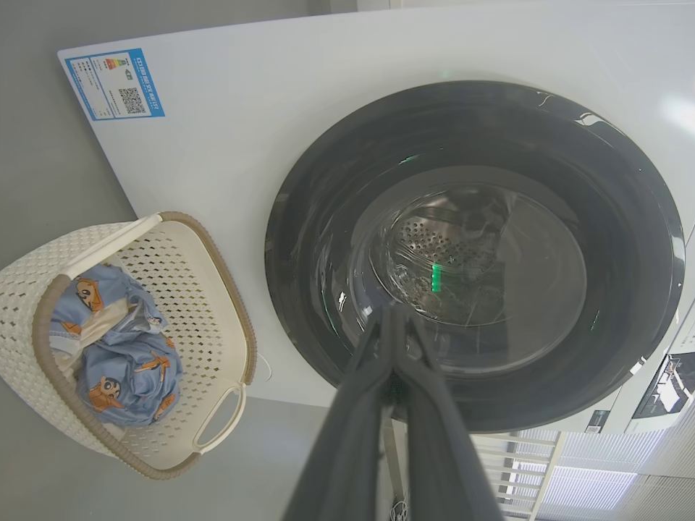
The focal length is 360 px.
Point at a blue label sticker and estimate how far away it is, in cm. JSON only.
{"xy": [111, 74], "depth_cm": 35.0}
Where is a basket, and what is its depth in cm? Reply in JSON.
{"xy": [162, 247], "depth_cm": 44.1}
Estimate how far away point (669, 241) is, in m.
0.344
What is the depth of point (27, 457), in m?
0.356
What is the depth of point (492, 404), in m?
0.511
